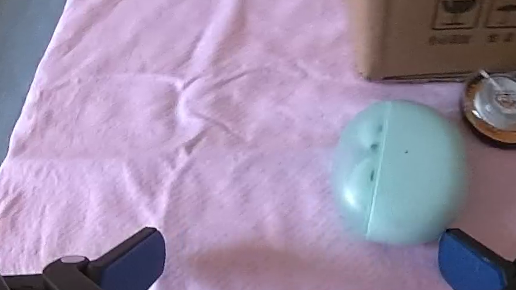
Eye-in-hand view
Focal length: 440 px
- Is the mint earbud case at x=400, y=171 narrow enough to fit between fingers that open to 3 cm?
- No.
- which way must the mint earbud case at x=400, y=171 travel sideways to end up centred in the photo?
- Left.
